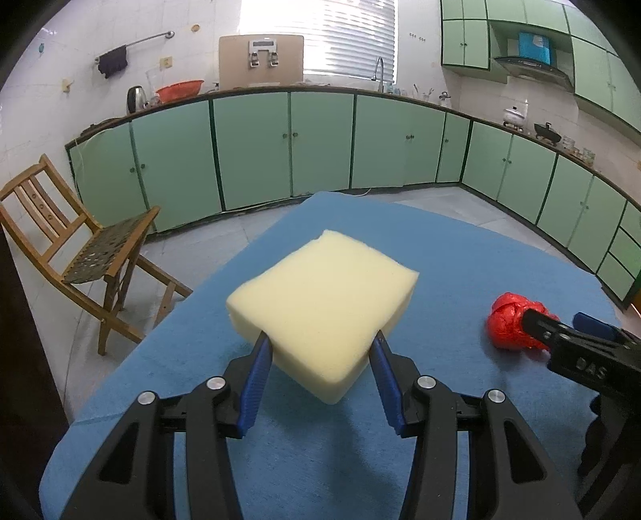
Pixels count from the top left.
Does the point at <303, 304> or the point at <447, 218> sit farther from the camera?
1. the point at <303, 304> 2. the point at <447, 218>
2.
i need the depth for the point at <373, 461>
1. 0.108 m 2. 0.226 m 3. 0.472 m
1.
Looking at this photo, what's the depth of the point at <461, 261>?
1. 0.391 m 2. 0.260 m
2.
Estimate depth: the point at <454, 181>.
1. 3.689 m 2. 1.151 m 3. 2.060 m
3.
Q: distance between the point at <436, 287> and the point at <454, 181>?
1. 1.175 m 2. 2.388 m
2.
